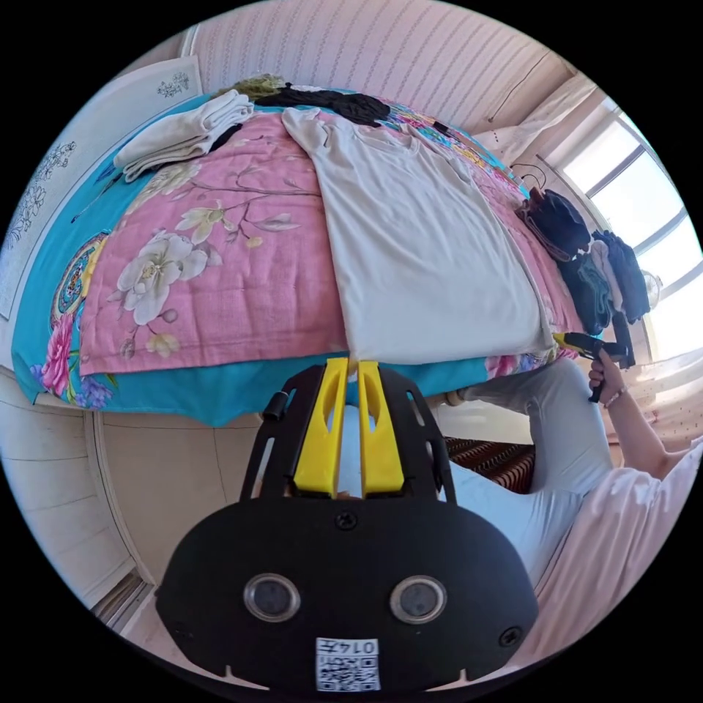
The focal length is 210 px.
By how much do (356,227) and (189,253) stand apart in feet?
0.82

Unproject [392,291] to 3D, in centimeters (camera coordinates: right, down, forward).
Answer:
(5.1, -9.4, 27.7)

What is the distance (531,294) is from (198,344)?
0.69 metres

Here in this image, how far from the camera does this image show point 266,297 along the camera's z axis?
233mm

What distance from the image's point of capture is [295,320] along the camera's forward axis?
0.25 metres

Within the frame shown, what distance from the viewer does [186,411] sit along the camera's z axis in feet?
0.79

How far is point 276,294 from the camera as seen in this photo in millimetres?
237

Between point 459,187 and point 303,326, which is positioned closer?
point 303,326

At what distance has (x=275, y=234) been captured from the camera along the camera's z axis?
0.25m

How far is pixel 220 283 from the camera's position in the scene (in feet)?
0.70

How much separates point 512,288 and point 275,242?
0.49 meters

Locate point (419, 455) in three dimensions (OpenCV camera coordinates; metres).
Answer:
(0.023, 0.035, 0.068)

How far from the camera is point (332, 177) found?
295 millimetres

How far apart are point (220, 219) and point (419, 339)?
343mm

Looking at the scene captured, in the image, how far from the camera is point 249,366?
0.775 feet

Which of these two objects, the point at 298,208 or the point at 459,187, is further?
the point at 459,187

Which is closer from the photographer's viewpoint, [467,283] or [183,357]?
[183,357]

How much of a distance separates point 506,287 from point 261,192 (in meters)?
0.51

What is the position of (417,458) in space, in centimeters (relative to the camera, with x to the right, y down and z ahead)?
(2.2, 3.6, 6.7)

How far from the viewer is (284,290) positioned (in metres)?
0.24

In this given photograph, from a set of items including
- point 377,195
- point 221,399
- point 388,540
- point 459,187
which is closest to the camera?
point 388,540

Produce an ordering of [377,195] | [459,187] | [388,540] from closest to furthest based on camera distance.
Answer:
[388,540] < [377,195] < [459,187]

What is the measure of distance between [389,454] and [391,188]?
0.48 meters
